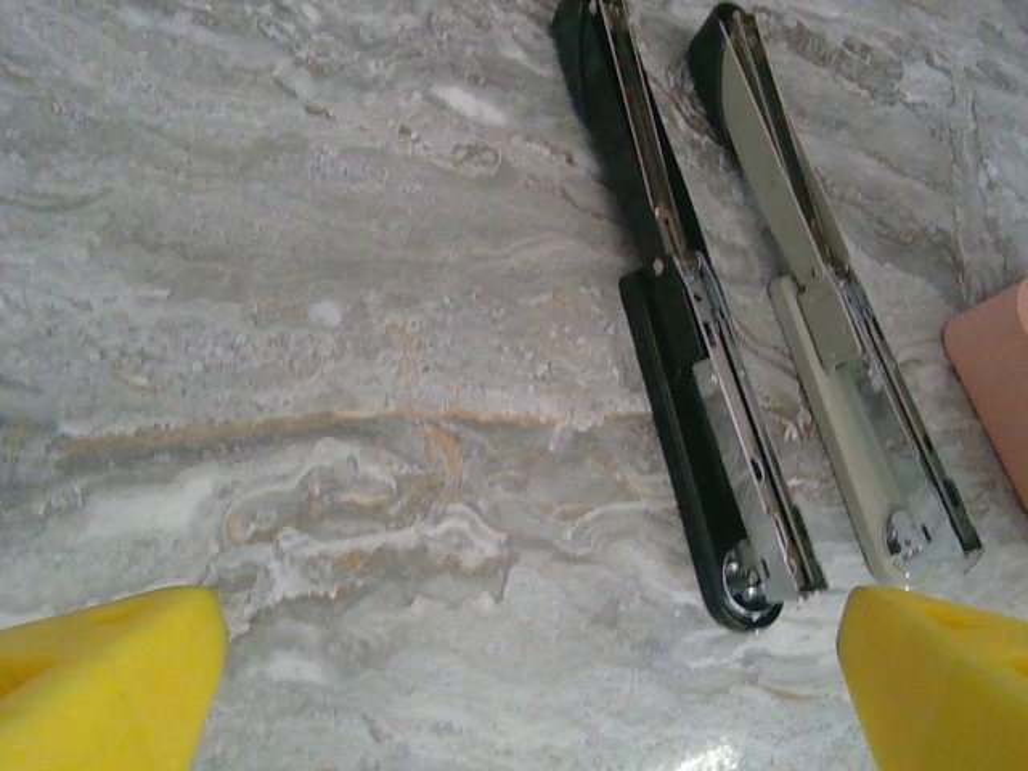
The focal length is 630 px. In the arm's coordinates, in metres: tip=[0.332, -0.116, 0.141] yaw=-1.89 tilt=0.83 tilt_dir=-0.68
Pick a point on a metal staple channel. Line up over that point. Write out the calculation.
Metal staple channel: pixel (876, 350)
Where the gripper would land: (393, 608)
Error right in the picture ≈ 0.201 m
Error up in the picture ≈ 0.106 m
Picture right, in the arm's axes = (cos(yaw), sin(yaw)) = (cos(-1.89), sin(-1.89)) = (-0.314, -0.949)
Picture up, in the arm's axes = (-sin(yaw), cos(yaw)) = (0.949, -0.314)
Move = error right · picture right + error up · picture up = 0.201 · (-0.314, -0.949) + 0.106 · (0.949, -0.314) = (0.037, -0.224) m
Target = tip + move = (0.332, -0.116) + (0.037, -0.224) = (0.369, -0.340) m
Length of the move = √(0.037² + (-0.224)²) = 0.227 m
Already lined up (within 0.02 m)? 0.227 ≥ 0.02, so no
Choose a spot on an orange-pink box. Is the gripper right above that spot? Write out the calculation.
Orange-pink box: pixel (999, 378)
Where the gripper would land: (393, 608)
Error right in the picture ≈ 0.296 m
Error up in the picture ≈ 0.107 m
Picture right, in the arm's axes = (cos(yaw), sin(yaw)) = (cos(-1.89), sin(-1.89)) = (-0.314, -0.949)
Picture up, in the arm's axes = (-sin(yaw), cos(yaw)) = (0.949, -0.314)
Move = error right · picture right + error up · picture up = 0.296 · (-0.314, -0.949) + 0.107 · (0.949, -0.314) = (0.009, -0.315) m
Target = tip + move = (0.332, -0.116) + (0.009, -0.315) = (0.341, -0.431) m
Length of the move = √(0.009² + (-0.315)²) = 0.315 m
Lined up (within 0.02 m)? 0.315 ≥ 0.02, so no
